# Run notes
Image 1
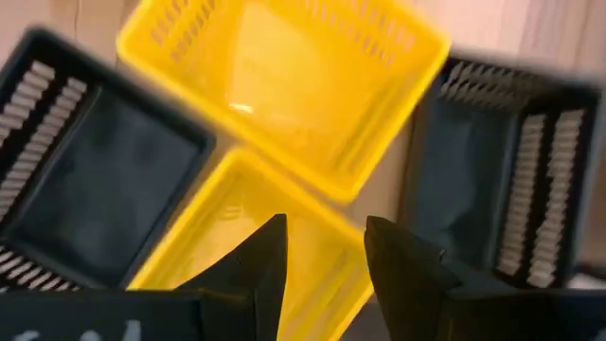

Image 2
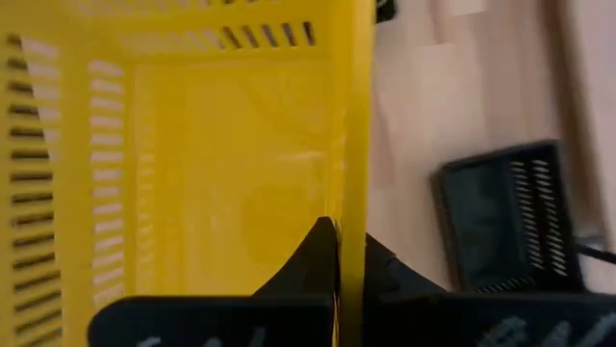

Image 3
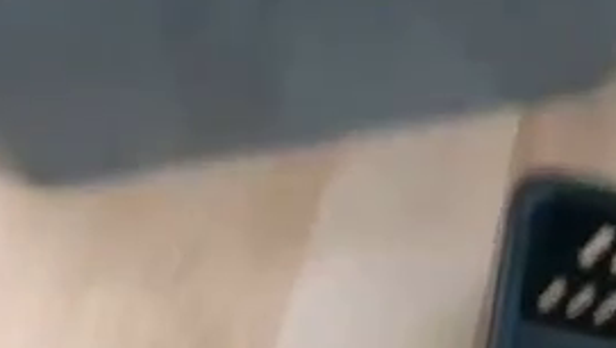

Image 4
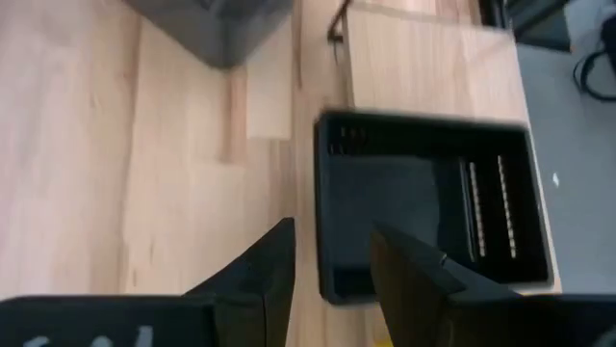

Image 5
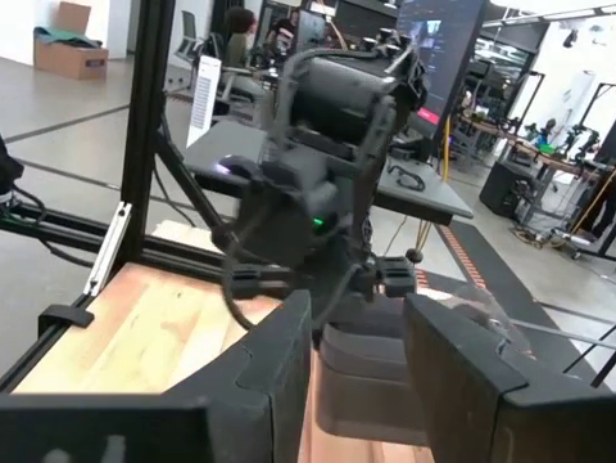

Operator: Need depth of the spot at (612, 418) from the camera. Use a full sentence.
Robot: The picture puts the spot at (612, 418) at a depth of 0.040 meters.
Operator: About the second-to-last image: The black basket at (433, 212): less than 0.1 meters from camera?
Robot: No
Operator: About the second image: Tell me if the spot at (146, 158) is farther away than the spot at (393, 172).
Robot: No
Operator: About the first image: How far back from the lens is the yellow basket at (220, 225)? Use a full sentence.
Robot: The distance from the camera to the yellow basket at (220, 225) is 0.222 meters.
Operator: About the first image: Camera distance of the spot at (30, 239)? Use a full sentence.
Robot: The spot at (30, 239) has a depth from the camera of 0.208 meters.
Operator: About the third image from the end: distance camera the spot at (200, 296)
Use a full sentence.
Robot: The distance between the camera and the spot at (200, 296) comes out to 0.174 meters.
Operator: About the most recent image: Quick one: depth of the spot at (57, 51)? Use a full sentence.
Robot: By my estimate, the spot at (57, 51) is 4.666 meters from the camera.
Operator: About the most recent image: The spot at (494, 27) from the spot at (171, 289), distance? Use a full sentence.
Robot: The vector from the spot at (494, 27) to the spot at (171, 289) has a length of 5.348 meters.
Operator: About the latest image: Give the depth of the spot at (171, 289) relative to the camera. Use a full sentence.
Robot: From where the picture was taken, the spot at (171, 289) is about 0.682 meters away.
